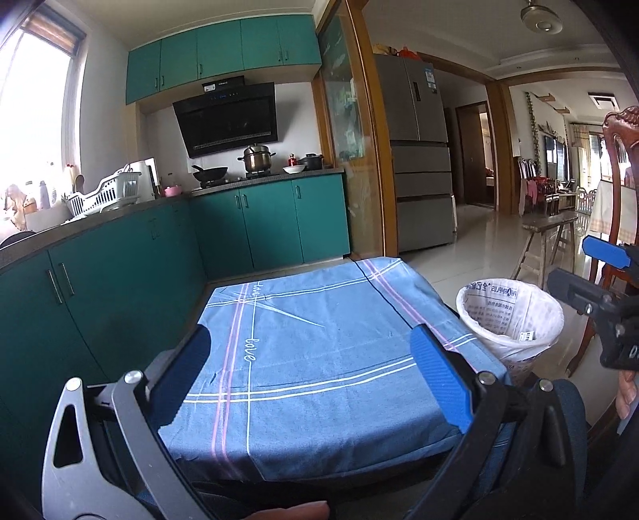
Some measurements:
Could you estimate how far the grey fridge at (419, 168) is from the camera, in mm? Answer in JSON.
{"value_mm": 1868}
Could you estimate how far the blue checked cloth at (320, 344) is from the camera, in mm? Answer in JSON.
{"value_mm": 407}
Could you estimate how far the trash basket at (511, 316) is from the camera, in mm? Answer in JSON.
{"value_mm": 485}
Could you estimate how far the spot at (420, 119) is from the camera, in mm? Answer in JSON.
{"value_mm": 1740}
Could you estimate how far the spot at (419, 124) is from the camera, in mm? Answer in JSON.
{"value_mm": 1753}
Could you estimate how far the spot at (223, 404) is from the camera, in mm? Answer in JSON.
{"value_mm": 289}
